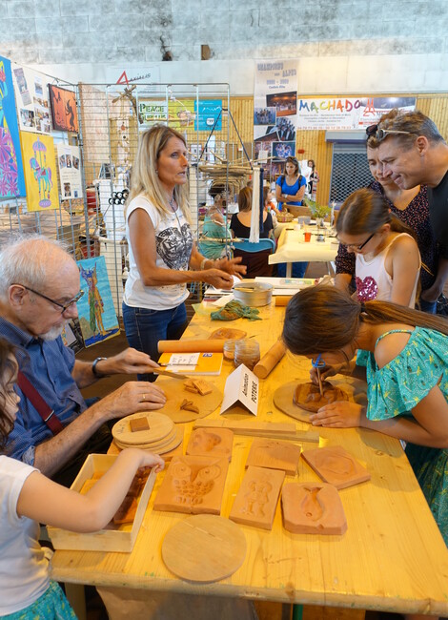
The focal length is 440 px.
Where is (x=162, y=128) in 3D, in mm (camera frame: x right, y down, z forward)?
(-313, -925, 2238)

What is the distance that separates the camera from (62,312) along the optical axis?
1419 mm

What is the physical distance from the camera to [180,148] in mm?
2256

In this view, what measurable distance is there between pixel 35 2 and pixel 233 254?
1005 centimetres

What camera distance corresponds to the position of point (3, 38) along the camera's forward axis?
35.5 ft

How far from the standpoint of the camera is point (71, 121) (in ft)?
11.7

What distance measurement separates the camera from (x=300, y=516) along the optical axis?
38.0 inches

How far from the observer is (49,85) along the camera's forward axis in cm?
313

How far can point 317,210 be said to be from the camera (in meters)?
6.00

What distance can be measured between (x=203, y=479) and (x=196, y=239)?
12.2ft

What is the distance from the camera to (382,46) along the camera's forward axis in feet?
31.7

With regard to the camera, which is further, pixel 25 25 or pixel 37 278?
pixel 25 25

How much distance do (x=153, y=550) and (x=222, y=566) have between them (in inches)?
6.0

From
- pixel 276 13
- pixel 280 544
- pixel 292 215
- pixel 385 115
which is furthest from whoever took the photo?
pixel 276 13

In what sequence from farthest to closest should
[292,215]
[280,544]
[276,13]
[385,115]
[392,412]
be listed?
[276,13] → [292,215] → [385,115] → [392,412] → [280,544]

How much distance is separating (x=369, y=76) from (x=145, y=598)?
36.2 feet

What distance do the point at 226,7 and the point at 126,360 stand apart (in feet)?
35.3

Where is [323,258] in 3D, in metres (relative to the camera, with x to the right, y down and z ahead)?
(0.99, -0.51, 4.38)

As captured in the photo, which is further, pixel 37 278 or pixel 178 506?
pixel 37 278

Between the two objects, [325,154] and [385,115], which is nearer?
[385,115]

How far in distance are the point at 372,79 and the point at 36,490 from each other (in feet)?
36.3

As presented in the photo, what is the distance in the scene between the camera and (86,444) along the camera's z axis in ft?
5.32

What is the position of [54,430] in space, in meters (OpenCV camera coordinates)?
(-0.55, 0.39, 1.42)
